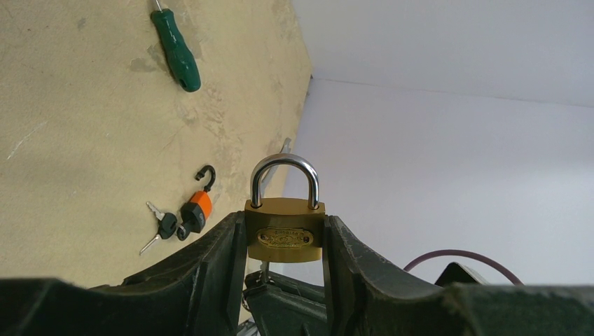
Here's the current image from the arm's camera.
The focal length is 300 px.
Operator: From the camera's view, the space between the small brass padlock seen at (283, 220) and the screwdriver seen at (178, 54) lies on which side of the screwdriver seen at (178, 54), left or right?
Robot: right
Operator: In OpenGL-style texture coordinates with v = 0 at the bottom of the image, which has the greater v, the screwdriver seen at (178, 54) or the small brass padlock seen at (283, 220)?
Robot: the screwdriver
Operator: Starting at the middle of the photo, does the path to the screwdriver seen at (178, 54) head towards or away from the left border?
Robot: towards
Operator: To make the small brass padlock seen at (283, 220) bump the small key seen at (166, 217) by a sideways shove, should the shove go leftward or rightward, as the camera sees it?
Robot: leftward
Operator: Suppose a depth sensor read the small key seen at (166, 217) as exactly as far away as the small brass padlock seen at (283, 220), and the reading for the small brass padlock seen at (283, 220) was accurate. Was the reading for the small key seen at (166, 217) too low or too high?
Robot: too low
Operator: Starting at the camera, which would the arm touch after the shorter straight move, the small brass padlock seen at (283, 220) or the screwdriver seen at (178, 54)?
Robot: the small brass padlock
